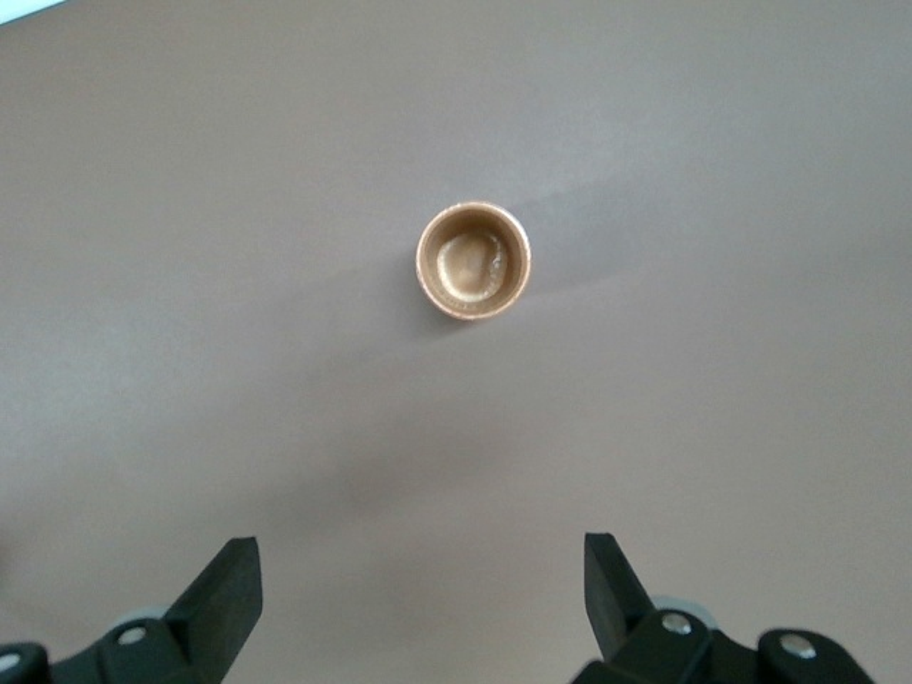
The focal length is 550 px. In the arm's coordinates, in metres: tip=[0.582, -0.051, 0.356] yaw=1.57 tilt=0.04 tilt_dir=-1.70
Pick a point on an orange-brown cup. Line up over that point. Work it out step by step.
Orange-brown cup: at (473, 257)
Going straight down, the gripper lands at: (458, 365)
Error right in the image ~ 0.015 m
Error up in the image ~ 0.100 m
Image right, in the arm's axes = (cos(yaw), sin(yaw)) = (cos(1.57), sin(1.57)) = (0.001, 1.000)
Image up, in the arm's axes = (-sin(yaw), cos(yaw)) = (-1.000, 0.001)
Move = error right * image right + error up * image up = 0.015 * (0.001, 1.000) + 0.100 * (-1.000, 0.001) = (-0.100, 0.015) m
Target = tip + move = (0.582, -0.051) + (-0.100, 0.015) = (0.482, -0.036) m
Distance to move = sqrt((-0.100)**2 + 0.015**2) = 0.101 m
Lined up before the move (within 0.02 m)? 0.101 >= 0.02, so no
